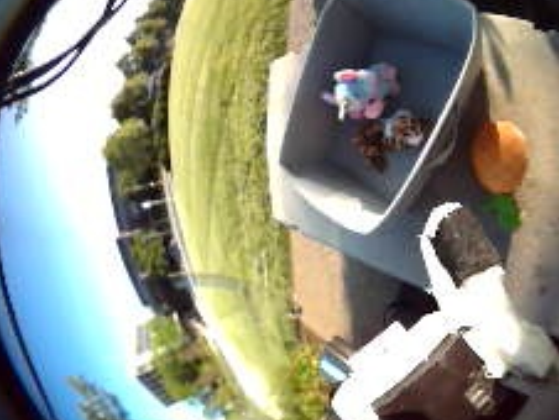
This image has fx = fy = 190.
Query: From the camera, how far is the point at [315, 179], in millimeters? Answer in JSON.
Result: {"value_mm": 367}
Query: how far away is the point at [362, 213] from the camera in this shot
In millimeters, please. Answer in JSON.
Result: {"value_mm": 291}
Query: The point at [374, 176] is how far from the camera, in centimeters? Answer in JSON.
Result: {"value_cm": 35.8}
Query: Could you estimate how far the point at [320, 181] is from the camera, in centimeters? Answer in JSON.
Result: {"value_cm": 36.1}
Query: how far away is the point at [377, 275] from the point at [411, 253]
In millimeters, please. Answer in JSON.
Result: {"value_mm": 807}
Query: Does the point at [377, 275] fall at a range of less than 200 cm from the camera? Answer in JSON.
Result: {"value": true}
